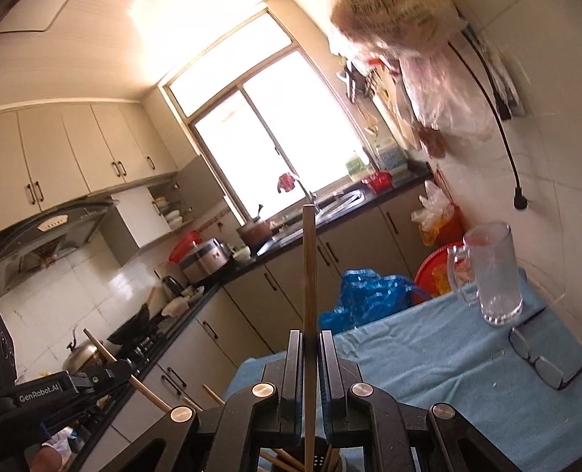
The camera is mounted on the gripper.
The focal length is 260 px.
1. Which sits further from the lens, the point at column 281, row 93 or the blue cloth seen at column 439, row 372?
The point at column 281, row 93
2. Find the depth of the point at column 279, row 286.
1592 mm
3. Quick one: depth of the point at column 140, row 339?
1162 mm
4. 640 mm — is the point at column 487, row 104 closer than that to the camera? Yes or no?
Yes
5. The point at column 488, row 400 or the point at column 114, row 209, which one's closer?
The point at column 488, row 400
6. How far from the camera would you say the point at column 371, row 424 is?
56 mm
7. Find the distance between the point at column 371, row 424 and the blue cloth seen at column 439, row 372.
350 mm
